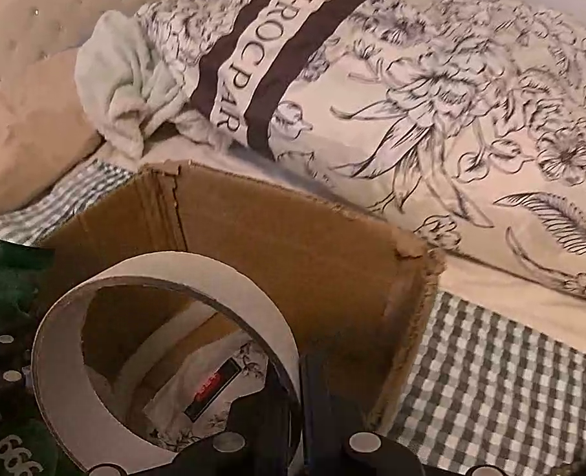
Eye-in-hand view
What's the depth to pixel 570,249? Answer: around 34.4 centimetres
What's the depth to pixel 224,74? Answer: around 45.3 centimetres
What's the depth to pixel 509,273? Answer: around 40.7 centimetres
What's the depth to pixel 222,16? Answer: around 48.8 centimetres
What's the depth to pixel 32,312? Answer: around 15.0 centimetres
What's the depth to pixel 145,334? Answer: around 32.6 centimetres
